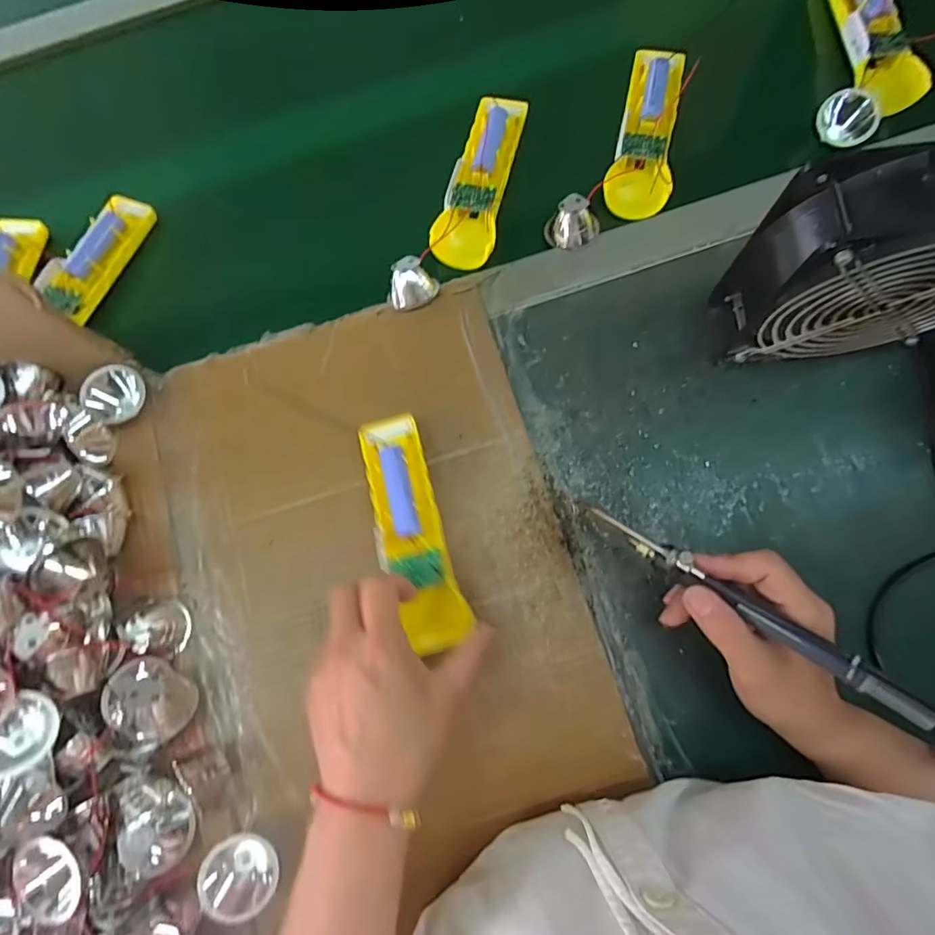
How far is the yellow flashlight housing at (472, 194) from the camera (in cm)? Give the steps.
Edge pixels: (496, 97), (454, 269)
Physical size ≈ 14.5 cm
Size in pixels = √((496 − 454)² + (269 − 97)²) = 177 px
Focal length ≈ 530 px
Distance from the camera = focal length × physical size / size in pixels = 530 × 14.5 / 177 = 43.4 cm
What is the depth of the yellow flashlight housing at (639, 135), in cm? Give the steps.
Edge pixels: (650, 48), (632, 221)
Physical size ≈ 14.2 cm
Size in pixels = √((650 − 632)² + (221 − 48)²) = 174 px
Distance from the camera = focal length × physical size / size in pixels = 530 × 14.2 / 174 = 43.3 cm
